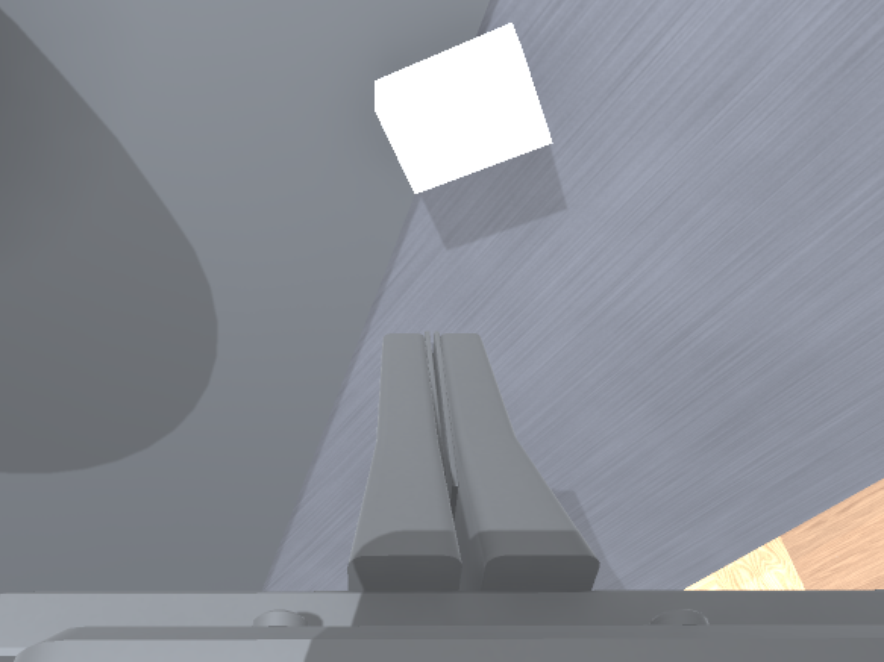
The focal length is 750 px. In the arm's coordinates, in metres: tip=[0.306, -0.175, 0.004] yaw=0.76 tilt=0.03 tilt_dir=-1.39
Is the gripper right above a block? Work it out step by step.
Block: at (461, 109)
Going straight down, the gripper lands at: (415, 170)
Offset right in the picture ≈ 0.008 m
Offset up in the picture ≈ 0.013 m
Picture right, in the arm's axes = (cos(yaw), sin(yaw)) = (cos(0.76), sin(0.76)) = (0.725, 0.689)
Picture up, in the arm's axes = (-sin(yaw), cos(yaw)) = (-0.689, 0.725)
Move = offset right × picture right + offset up × picture up = 0.008 × (0.725, 0.689) + 0.013 × (-0.689, 0.725) = (-0.003, 0.015) m
Goal = tip + move = (0.306, -0.175) + (-0.003, 0.015) = (0.303, -0.160) m
Length of the move = √((-0.003)² + 0.015²) = 0.015 m
Lined up (within 0.02 m)? 0.015 < 0.02, so yes
